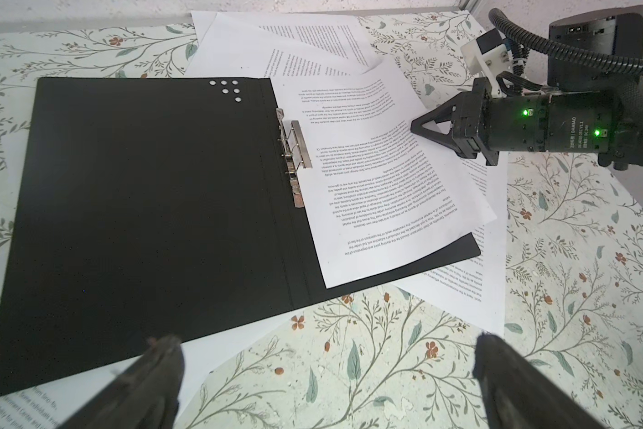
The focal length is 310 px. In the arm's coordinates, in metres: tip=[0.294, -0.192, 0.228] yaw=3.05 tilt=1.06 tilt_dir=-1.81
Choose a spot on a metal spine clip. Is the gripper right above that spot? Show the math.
Metal spine clip: pixel (294, 151)
Spot straight below the gripper: (271, 378)
Error right in the picture ≈ 0.006 m
Error up in the picture ≈ 0.239 m
Picture right, in the arm's axes = (cos(yaw), sin(yaw)) = (cos(3.05), sin(3.05)) = (-0.996, 0.091)
Picture up, in the arm's axes = (-sin(yaw), cos(yaw)) = (-0.091, -0.996)
Move = error right × picture right + error up × picture up = 0.006 × (-0.996, 0.091) + 0.239 × (-0.091, -0.996) = (-0.028, -0.237) m
Target = tip + move = (0.294, -0.192) + (-0.028, -0.237) = (0.266, -0.429) m
Distance to move = √((-0.028)² + (-0.237)²) = 0.239 m
Lined up (within 0.02 m)? 0.239 ≥ 0.02, so no
